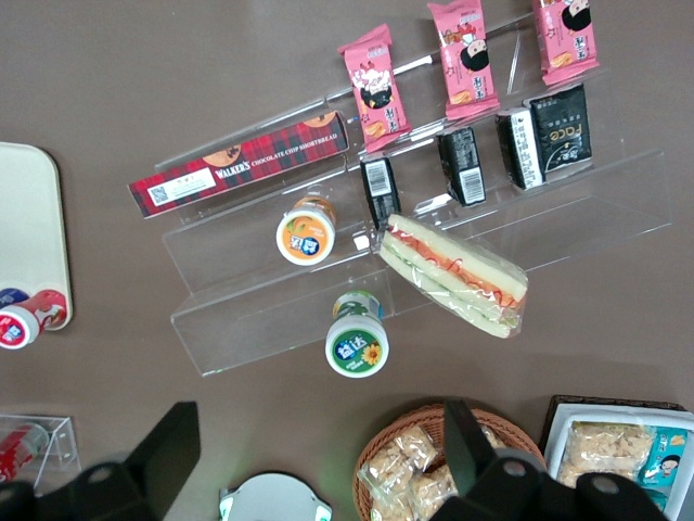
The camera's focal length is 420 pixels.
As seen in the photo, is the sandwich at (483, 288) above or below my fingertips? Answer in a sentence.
In the photo, the sandwich at (483, 288) is above the fingertips.

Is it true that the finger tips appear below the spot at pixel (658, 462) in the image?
No.

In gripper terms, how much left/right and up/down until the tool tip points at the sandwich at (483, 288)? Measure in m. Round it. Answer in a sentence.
In the wrist camera view, aligning the jaws with the sandwich at (483, 288) takes a move of 0.11 meters right and 0.01 meters up.

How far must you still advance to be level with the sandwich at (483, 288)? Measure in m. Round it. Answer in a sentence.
The forward offset of the sandwich at (483, 288) from the gripper's fingertips along the gripper's pointing direction is 0.18 meters.

